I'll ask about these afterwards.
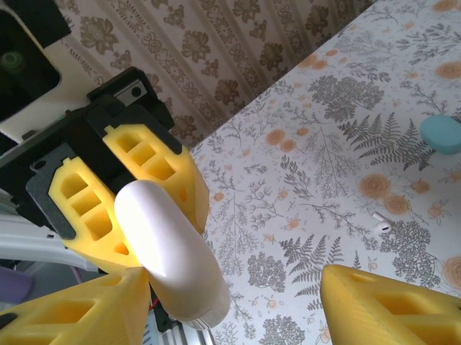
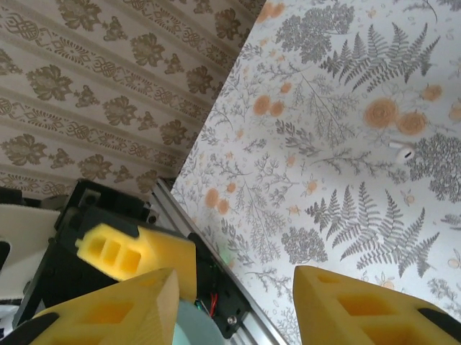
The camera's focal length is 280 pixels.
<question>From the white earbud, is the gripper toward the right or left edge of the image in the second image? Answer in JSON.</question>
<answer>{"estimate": "left"}</answer>
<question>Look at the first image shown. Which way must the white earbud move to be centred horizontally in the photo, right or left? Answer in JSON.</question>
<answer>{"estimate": "left"}</answer>
